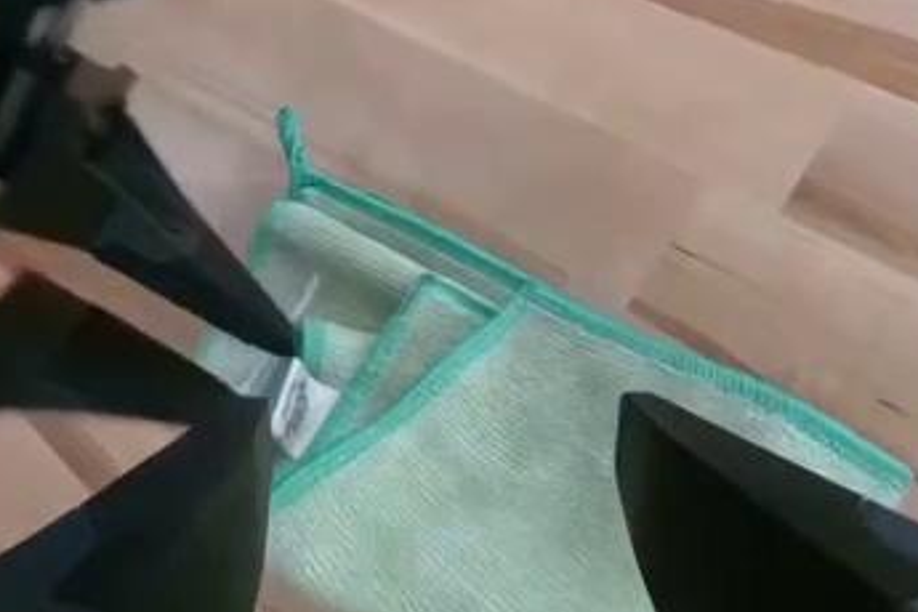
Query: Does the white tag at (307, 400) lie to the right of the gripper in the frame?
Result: No.
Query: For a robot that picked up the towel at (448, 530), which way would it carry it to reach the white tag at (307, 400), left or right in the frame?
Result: left
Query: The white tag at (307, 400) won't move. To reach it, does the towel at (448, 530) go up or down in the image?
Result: up
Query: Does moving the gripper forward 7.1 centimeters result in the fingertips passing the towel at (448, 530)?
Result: No.
